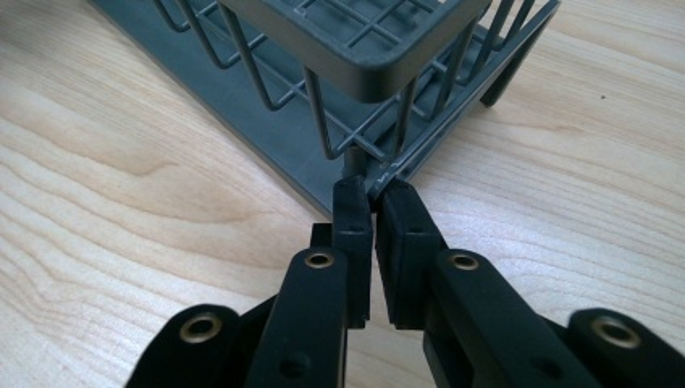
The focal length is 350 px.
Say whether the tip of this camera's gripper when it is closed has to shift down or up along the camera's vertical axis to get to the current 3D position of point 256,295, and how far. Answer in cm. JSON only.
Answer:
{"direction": "down", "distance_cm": 3.4}

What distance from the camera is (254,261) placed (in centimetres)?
14.5

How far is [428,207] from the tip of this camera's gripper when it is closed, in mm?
47

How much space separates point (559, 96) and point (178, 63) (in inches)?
7.44

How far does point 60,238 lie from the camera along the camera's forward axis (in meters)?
0.15

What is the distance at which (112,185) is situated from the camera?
161mm

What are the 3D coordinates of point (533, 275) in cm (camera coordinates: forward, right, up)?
(13.8, 7.6, -3.2)

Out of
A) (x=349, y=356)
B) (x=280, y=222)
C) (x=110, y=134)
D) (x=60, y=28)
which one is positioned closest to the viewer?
(x=349, y=356)

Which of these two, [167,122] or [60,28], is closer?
[167,122]

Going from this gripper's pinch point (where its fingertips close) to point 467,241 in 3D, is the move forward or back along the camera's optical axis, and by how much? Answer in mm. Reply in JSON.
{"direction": "forward", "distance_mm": 32}

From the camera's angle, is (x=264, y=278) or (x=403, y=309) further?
(x=264, y=278)

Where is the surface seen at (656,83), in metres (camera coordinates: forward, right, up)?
(0.169, 0.152, 0.053)

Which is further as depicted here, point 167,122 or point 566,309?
point 167,122

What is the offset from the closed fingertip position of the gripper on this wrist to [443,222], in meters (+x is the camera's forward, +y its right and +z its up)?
(0.035, 0.034, -0.005)

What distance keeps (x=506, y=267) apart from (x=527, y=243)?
0.01m

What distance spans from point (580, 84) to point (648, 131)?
36mm

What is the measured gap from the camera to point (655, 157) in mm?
155

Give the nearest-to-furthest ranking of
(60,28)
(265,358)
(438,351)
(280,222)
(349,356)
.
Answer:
1. (265,358)
2. (438,351)
3. (349,356)
4. (280,222)
5. (60,28)

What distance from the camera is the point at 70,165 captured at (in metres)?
0.17

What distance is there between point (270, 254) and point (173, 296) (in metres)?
0.04

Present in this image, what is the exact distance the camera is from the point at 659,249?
14.1 centimetres

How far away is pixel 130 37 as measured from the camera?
0.619ft

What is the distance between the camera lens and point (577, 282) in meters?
0.14

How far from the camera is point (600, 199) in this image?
0.15m

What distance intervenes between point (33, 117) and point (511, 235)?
0.775 ft

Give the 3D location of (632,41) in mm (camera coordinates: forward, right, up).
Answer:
(178, 148, 78)
